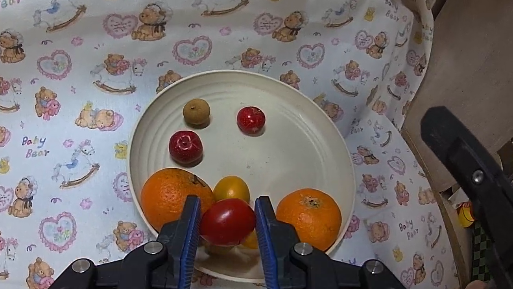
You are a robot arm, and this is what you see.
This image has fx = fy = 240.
<question>Any idea how wide the small red fruit @ (186, 146) is?</question>
<answer>27 millimeters</answer>
<question>I'm curious how wide the tan round fruit @ (197, 110) is.
Options: 43 millimeters | 76 millimeters | 24 millimeters | 136 millimeters</question>
<answer>24 millimeters</answer>
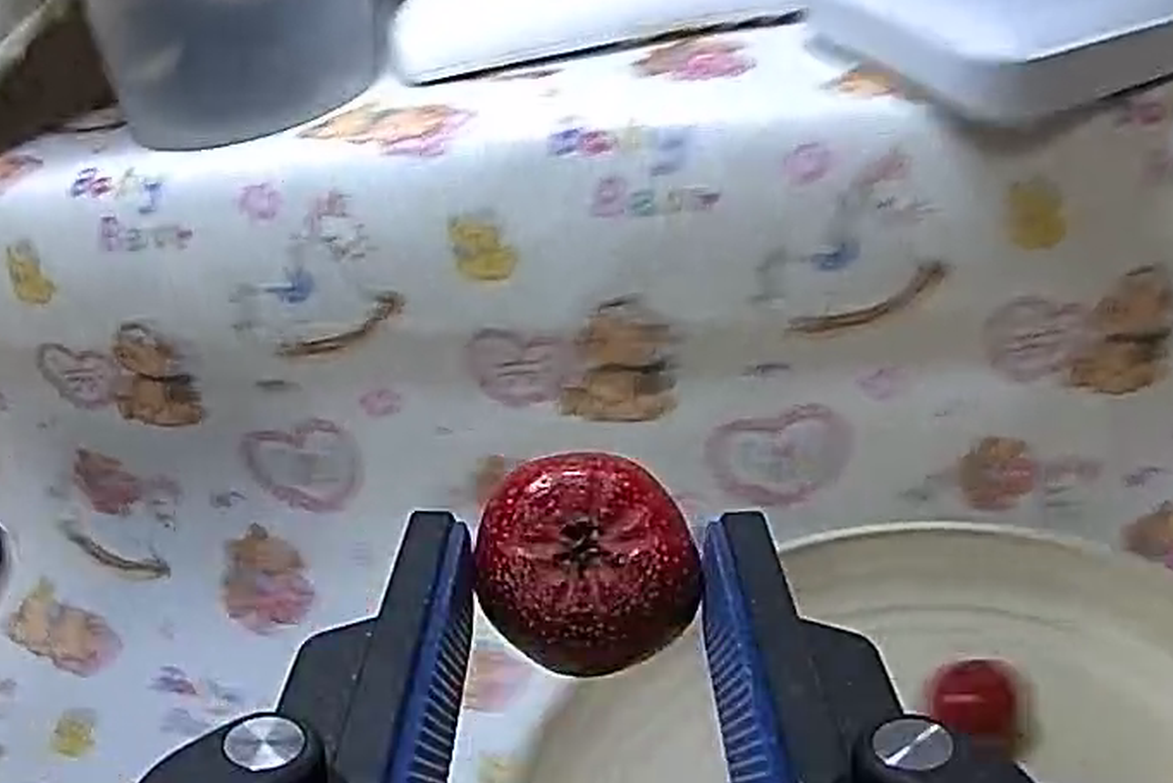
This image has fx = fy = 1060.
<question>Any idea how wide the dark red fruit @ (582, 556) is?
Options: 54 millimeters | 117 millimeters | 25 millimeters | 254 millimeters</question>
<answer>25 millimeters</answer>
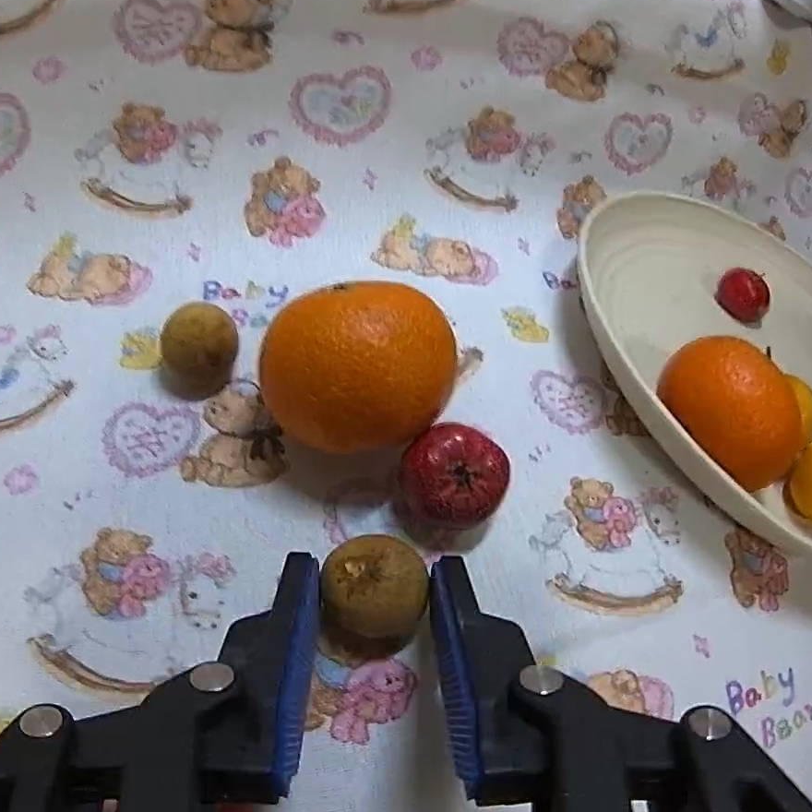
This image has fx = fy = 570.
<question>Any idea how wide the big orange @ (358, 364) is?
Options: 72 millimeters | 108 millimeters | 32 millimeters | 48 millimeters</question>
<answer>48 millimeters</answer>
